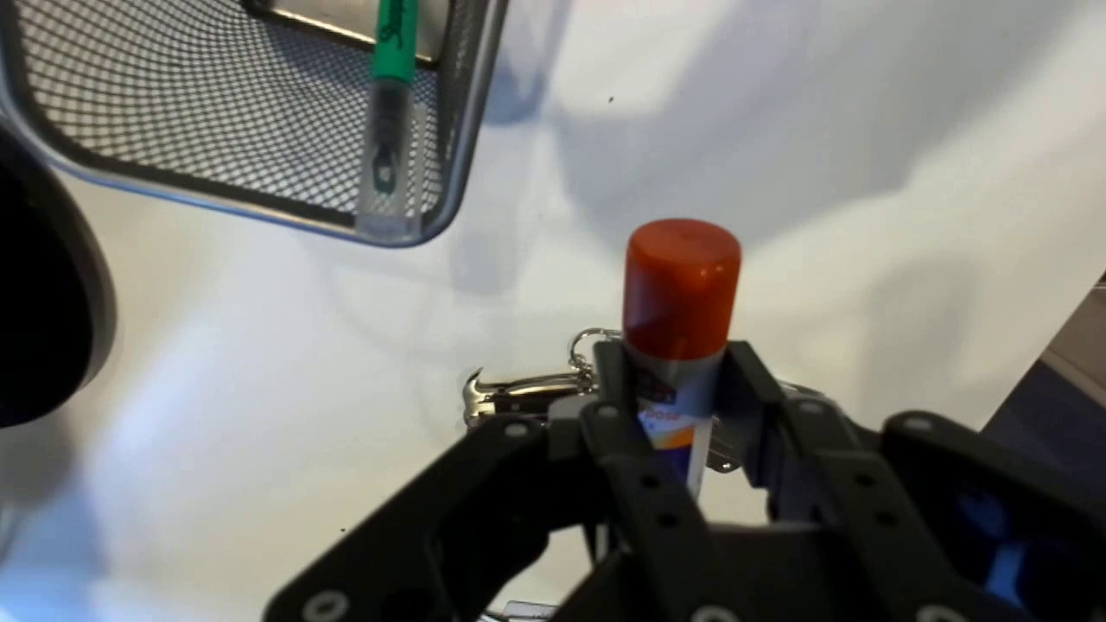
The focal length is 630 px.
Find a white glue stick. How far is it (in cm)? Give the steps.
Location: (681, 251)
Edge pixels: (624, 345), (720, 361)
Span in the image = √((720 − 624)² + (361 − 345)²) = 97 px
True span ≈ 2.3 cm
Distance from the camera = focal length × true span / span in the image = 630 × 2.3 / 97 = 14.9 cm
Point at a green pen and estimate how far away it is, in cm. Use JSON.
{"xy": [385, 223], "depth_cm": 14.5}
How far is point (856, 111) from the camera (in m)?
0.254
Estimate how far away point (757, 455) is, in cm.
14.0
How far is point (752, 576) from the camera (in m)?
0.086
